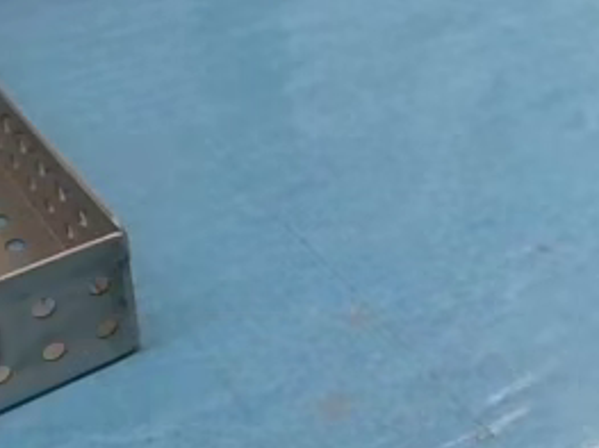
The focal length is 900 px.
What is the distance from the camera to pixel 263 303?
0.252 metres

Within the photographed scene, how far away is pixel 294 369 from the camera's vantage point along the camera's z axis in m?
0.233

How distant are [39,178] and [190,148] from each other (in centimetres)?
6.6

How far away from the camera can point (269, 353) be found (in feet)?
0.779

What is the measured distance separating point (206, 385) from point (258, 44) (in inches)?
7.55

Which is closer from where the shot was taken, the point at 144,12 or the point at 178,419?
the point at 178,419

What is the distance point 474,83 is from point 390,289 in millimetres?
126

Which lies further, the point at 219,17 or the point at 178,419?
the point at 219,17

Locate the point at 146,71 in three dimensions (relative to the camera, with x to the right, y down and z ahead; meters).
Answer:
(-0.062, -0.061, 0.359)

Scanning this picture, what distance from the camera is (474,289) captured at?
260 mm

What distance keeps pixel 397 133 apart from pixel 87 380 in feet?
0.494

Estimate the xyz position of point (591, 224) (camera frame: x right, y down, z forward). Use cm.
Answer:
(8.8, 0.0, 28.4)

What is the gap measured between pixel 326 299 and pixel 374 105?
109mm

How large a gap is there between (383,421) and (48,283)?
0.088m

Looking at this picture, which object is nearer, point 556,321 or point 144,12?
point 556,321

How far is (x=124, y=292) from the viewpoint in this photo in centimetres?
22.5

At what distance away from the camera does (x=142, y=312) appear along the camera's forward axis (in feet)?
0.811

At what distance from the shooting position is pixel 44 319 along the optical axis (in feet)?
0.704

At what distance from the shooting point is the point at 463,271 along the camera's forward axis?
0.265m

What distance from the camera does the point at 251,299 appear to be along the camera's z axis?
254mm

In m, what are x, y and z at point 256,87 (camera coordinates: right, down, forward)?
(-0.017, -0.053, 0.349)
